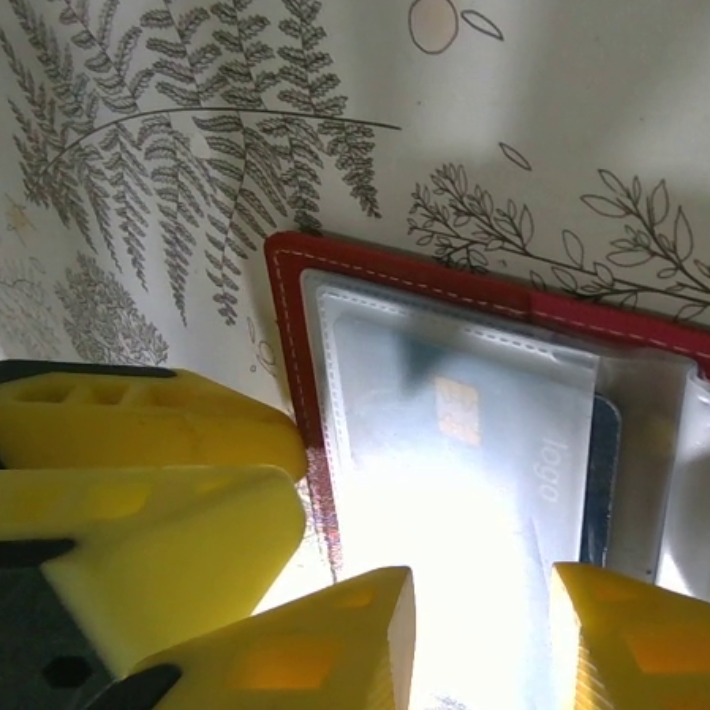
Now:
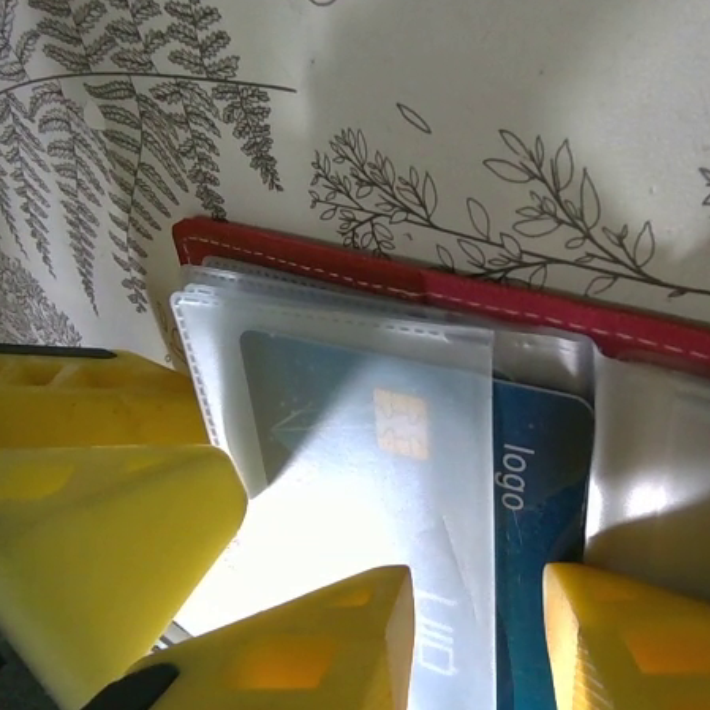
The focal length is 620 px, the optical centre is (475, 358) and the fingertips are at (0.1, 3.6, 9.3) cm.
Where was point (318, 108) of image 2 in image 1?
[421, 144]
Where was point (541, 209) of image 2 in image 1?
[635, 242]
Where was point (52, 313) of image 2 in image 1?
[141, 324]
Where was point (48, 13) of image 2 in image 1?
[164, 54]
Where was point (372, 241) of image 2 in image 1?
[466, 266]
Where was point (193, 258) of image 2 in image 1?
[285, 270]
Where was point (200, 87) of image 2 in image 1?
[306, 123]
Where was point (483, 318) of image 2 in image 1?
[586, 338]
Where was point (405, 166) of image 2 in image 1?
[504, 199]
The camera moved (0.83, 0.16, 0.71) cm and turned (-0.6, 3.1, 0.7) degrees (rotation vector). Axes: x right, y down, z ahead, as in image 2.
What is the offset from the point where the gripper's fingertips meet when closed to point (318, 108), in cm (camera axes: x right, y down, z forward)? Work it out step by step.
In image 1: (421, 144)
Lens distortion: small
Corrected for the turn = (421, 144) rotated by (0.6, -3.1, -0.7) degrees = (384, 136)
Parallax in x = 384 - 318 = 66 px
Pixels from centre = 384 - 475 = -91 px
Depth = (focal length * move right - pixels from centre * move ahead) / parallax = (620 * 0.83 - (-91) * 0.71) / 66 = (514.6 - (-64.61)) / 66 = 579.21 / 66 = 8.8 cm
Right of the camera = (x - centre x) * depth / focal length = (318 - 475) * 8.8 / 620 = -2.2 cm
Down from the camera = (y - centre y) * depth / focal length = (108 - 358) * 8.8 / 620 = -3.5 cm
From the fingertips = (right, down, depth) - fingertips = (-2.2, -3.5, 8.8) - (0.1, 3.6, 9.3) = (-2.3, -7.1, -0.5) cm
Between the fingers? no
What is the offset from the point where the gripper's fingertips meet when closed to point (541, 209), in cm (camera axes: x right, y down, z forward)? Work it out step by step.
In image 1: (635, 242)
Lens distortion: small
Corrected for the turn = (635, 242) rotated by (0.6, -3.1, -0.7) degrees = (599, 235)
Parallax in x = 599 - 541 = 58 px
Pixels from centre = 599 - 475 = 124 px
Depth = (focal length * move right - pixels from centre * move ahead) / parallax = (620 * 0.83 - 124 * 0.71) / 58 = (514.6 - 88.04) / 58 = 426.56 / 58 = 7.4 cm
Right of the camera = (x - centre x) * depth / focal length = (541 - 475) * 7.4 / 620 = 0.8 cm
Down from the camera = (y - centre y) * depth / focal length = (209 - 358) * 7.4 / 620 = -1.8 cm
From the fingertips = (right, down, depth) - fingertips = (0.8, -1.8, 7.4) - (0.1, 3.6, 9.3) = (0.7, -5.4, -1.9) cm
Between the fingers? no
